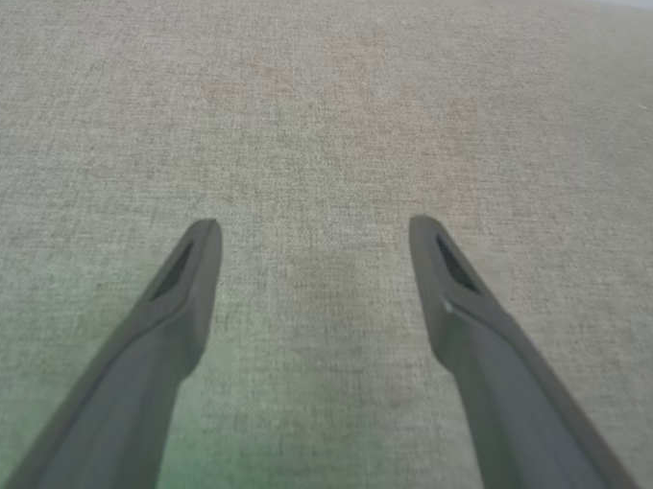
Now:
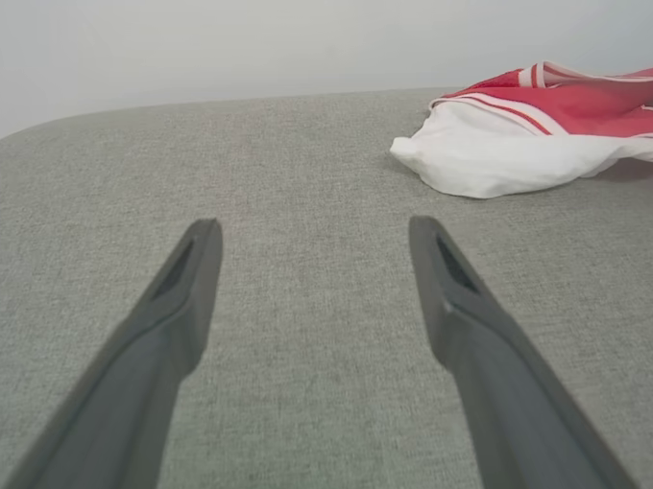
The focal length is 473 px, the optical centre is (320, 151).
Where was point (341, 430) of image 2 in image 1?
[222, 251]
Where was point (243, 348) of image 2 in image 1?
[123, 158]
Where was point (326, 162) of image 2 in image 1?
[266, 1]
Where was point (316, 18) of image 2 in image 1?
out of view
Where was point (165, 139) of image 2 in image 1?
out of view
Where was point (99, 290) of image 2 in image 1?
out of view
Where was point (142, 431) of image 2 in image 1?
on the gripper
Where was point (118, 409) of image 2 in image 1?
on the gripper
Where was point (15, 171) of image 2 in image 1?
out of view
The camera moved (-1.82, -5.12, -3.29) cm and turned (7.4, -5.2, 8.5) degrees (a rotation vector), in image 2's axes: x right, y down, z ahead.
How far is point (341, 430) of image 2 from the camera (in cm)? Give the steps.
In image 1: (222, 251)
Lens distortion: small
Corrected for the turn = (222, 251) rotated by (-7.4, 5.2, -8.5) degrees = (284, 326)
Shift in y = 326 - 430 = -104 px
Pixels from centre = 326 - 151 = 175 px
Depth = (focal length * move down - pixels from centre * move ahead) / shift = (473 * (-5.12) - 175 * (-3.29)) / (-104) = (-2421.76 - (-575.75)) / (-104) = -1846.01 / (-104) = 17.8 cm
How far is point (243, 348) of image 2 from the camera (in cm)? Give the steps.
In image 1: (123, 158)
Lens distortion: small
Corrected for the turn = (123, 158) rotated by (-7.4, 5.2, -8.5) degrees = (177, 244)
Shift in y = 244 - 348 = -104 px
Pixels from centre = 244 - 151 = 93 px
Depth = (focal length * move down - pixels from centre * move ahead) / shift = (473 * (-5.12) - 93 * (-3.29)) / (-104) = (-2421.76 - (-305.97)) / (-104) = -2115.79 / (-104) = 20.3 cm
